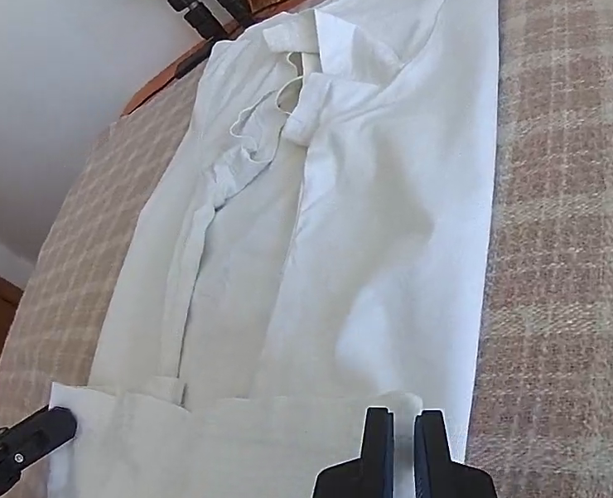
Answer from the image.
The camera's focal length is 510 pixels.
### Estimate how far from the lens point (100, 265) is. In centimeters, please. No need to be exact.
About 39 cm.

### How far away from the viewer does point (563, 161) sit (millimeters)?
It's 158 mm away.

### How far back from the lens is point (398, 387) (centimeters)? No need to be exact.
Around 15 cm.

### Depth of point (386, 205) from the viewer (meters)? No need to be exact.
That's 0.19 m.

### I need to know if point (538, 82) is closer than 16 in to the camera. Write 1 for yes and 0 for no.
1

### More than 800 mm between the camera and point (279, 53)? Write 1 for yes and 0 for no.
0

